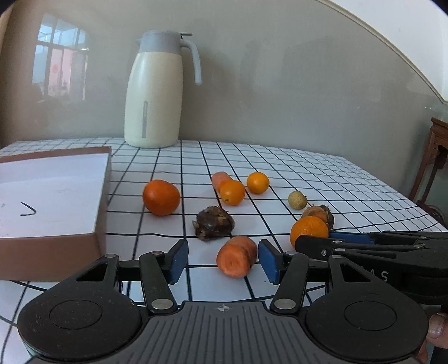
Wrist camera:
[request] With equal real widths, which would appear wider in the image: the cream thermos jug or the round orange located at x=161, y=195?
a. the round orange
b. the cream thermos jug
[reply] a.
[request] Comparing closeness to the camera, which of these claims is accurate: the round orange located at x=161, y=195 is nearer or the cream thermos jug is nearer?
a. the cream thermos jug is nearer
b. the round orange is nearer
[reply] b.
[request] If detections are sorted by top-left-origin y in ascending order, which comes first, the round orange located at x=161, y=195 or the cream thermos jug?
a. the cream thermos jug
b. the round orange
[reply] a.
